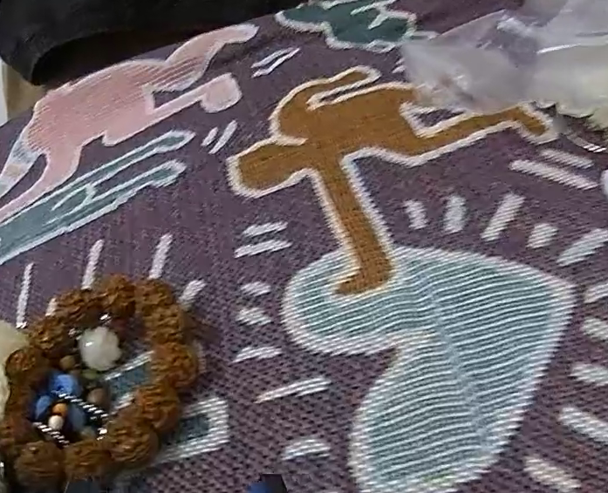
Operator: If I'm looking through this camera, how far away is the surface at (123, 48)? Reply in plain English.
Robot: The camera is separated from the surface at (123, 48) by 58.0 centimeters.
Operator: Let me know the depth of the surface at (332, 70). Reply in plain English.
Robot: The camera is separated from the surface at (332, 70) by 35.8 centimeters.
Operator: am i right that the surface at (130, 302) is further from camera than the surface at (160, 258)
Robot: no
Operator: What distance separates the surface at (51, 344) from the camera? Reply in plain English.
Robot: Judging by eye, the surface at (51, 344) is 19.9 centimeters from the camera.
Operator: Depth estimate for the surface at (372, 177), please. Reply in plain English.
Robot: The distance between the lens and the surface at (372, 177) is 26.5 centimeters.
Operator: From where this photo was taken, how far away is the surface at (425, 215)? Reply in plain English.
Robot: Seen from the camera, the surface at (425, 215) lies at a depth of 23.7 centimeters.
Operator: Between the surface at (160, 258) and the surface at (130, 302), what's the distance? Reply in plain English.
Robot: The real-world distance between the surface at (160, 258) and the surface at (130, 302) is approximately 5.1 centimeters.
